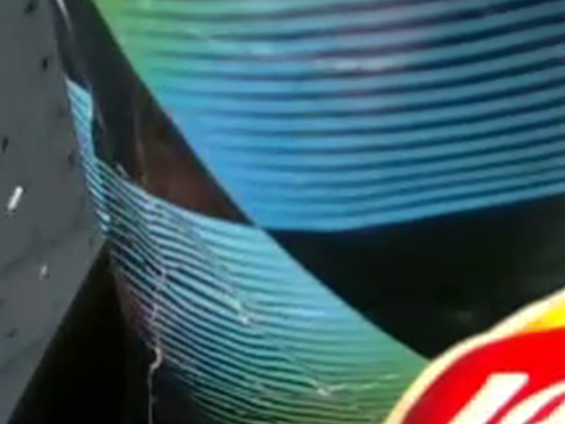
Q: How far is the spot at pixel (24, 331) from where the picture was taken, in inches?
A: 14.3 inches, roughly.
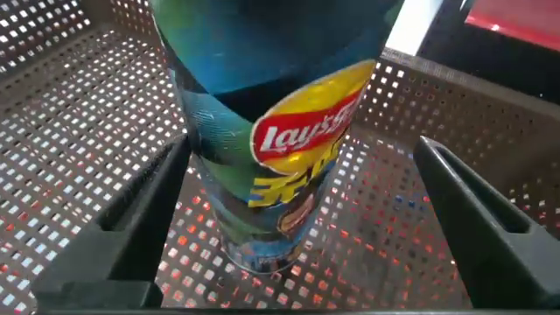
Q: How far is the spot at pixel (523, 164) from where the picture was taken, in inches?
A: 9.5 inches, roughly.
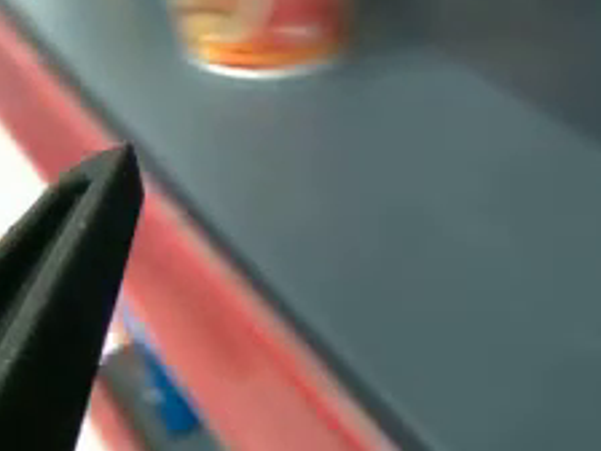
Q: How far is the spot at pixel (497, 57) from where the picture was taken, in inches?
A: 12.9 inches, roughly.
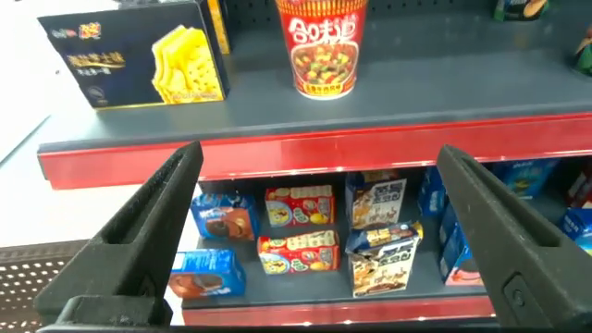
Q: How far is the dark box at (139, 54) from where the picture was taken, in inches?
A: 11.8 inches, roughly.
